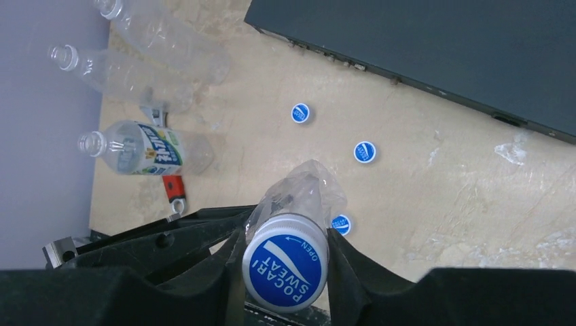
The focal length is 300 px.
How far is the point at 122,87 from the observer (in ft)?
1.40

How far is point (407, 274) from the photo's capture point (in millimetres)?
375

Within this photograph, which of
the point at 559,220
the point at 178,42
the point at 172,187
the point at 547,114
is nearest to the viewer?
the point at 547,114

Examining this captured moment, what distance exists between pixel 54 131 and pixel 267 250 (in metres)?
0.70

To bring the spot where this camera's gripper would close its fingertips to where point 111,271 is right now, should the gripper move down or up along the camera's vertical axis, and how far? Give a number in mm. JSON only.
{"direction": "up", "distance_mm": 24}

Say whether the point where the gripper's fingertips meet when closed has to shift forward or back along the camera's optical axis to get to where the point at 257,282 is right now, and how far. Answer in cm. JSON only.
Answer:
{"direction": "back", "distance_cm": 4.6}

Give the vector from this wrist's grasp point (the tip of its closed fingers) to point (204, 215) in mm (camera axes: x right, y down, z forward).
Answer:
(-63, 0, 71)

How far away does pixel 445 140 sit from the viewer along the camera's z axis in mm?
361

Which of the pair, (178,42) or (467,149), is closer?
(467,149)

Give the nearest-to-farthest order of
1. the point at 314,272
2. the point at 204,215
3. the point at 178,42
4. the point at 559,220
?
the point at 314,272 → the point at 204,215 → the point at 559,220 → the point at 178,42

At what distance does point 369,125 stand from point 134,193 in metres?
0.48

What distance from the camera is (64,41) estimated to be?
23.42 inches

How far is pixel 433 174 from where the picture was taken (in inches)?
14.39

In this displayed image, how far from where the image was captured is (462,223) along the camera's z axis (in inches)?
13.81

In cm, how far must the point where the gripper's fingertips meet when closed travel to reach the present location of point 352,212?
27.5

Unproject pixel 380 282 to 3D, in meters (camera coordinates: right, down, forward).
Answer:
(0.023, 0.030, 0.077)

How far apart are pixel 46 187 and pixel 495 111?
785 mm

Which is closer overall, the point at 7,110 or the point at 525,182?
the point at 525,182

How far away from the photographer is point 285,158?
453mm

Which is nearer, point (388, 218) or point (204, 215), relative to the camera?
point (204, 215)

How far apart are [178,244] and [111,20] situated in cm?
32.4

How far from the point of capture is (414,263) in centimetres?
37.2

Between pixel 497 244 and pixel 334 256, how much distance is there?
32.2 centimetres

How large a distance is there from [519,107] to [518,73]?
3.5cm

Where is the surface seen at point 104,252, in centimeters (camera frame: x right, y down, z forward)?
(-9.1, 4.2, 14.1)

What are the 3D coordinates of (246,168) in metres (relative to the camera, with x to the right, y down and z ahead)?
(-0.077, 0.004, 0.483)

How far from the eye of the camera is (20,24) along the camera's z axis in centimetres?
53.3
